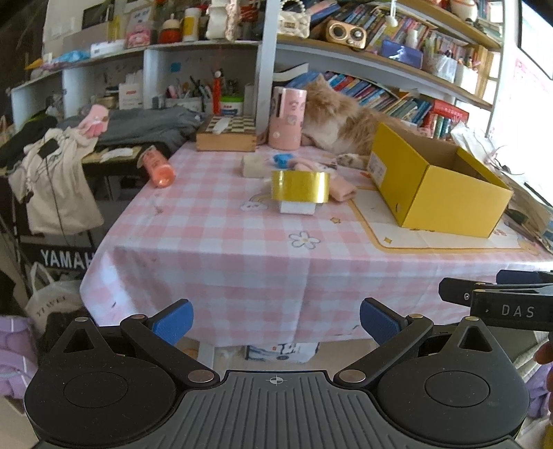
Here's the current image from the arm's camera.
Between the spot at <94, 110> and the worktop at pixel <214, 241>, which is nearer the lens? worktop at pixel <214, 241>
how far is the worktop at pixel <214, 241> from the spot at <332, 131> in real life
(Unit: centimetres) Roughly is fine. 51
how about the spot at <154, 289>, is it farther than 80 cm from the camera no
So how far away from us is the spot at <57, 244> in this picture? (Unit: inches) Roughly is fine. 28
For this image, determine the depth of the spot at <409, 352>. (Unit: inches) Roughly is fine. 3
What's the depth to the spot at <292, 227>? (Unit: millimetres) 347
